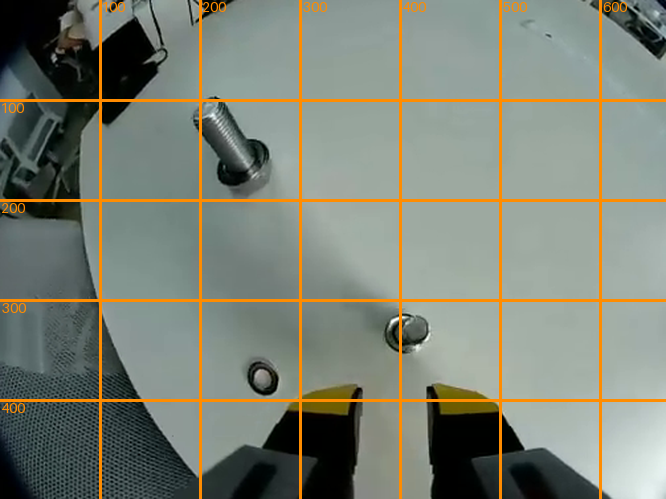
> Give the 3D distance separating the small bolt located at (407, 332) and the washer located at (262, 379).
Around 8.4cm
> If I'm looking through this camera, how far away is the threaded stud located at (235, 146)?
Around 14.5cm
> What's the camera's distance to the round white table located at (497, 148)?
Around 16.2cm
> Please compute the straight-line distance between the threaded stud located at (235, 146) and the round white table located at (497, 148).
Around 17.0cm
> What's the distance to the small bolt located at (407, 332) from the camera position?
Around 12.9cm
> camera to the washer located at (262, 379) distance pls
Around 14.1cm
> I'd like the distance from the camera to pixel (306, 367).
Around 13.9cm
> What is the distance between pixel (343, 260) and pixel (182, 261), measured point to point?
Around 11.3cm
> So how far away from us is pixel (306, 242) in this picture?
Around 16.1cm
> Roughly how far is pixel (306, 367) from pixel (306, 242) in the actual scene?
Around 6.9cm
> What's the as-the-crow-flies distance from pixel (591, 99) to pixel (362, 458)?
Around 38.3cm
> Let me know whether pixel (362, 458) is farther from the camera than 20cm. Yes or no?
No
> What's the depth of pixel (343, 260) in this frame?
Around 15.4cm
